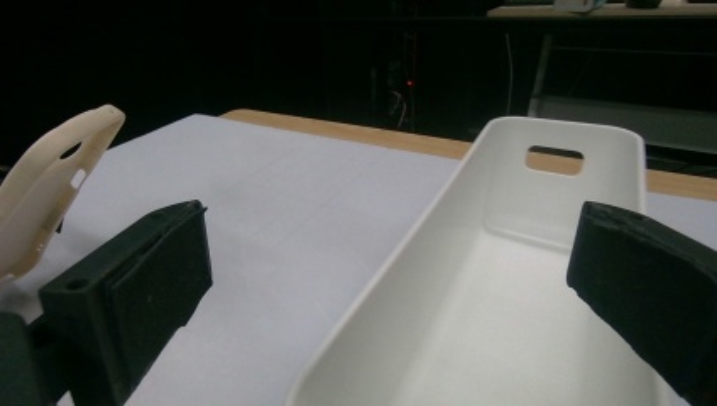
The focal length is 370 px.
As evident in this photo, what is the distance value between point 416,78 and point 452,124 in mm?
382

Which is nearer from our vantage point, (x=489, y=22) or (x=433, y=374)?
(x=433, y=374)

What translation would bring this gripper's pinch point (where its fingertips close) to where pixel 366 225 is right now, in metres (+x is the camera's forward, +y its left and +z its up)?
(0.234, 0.001, -0.015)

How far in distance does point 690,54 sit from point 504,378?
5.822ft

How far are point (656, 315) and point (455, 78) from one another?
192.8cm

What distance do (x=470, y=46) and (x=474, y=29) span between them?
2.363 ft

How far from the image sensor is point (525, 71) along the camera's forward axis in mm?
1651

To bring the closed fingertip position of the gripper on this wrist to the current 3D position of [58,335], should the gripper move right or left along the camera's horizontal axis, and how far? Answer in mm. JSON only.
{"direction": "left", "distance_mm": 55}

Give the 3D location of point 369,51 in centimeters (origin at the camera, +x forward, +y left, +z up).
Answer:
(168.1, -5.5, 69.2)

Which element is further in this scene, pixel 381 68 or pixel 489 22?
pixel 381 68

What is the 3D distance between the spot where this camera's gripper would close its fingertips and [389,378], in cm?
11.5

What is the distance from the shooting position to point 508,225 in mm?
319

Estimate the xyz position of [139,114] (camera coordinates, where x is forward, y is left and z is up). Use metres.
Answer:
(1.257, 0.750, 0.305)

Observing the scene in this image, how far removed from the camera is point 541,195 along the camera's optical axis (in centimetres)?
30.1

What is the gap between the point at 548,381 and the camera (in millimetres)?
207

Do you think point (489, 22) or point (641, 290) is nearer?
point (641, 290)

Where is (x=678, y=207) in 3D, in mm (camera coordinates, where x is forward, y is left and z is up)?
(337, -297, -4)

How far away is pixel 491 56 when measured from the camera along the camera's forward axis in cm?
169.3

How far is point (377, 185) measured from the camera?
40.8 centimetres

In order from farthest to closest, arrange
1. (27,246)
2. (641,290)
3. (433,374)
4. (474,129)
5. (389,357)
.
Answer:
(474,129)
(27,246)
(433,374)
(389,357)
(641,290)

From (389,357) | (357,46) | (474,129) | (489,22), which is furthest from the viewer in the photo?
(474,129)

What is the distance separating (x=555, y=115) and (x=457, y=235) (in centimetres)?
161.4

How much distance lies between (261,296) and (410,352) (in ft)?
0.41

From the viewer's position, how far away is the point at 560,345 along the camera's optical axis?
8.85 inches

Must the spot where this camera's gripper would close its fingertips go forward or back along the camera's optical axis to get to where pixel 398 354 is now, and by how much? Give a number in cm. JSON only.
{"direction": "forward", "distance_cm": 8.0}

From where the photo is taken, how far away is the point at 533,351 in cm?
22.4

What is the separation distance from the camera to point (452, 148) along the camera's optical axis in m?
0.51
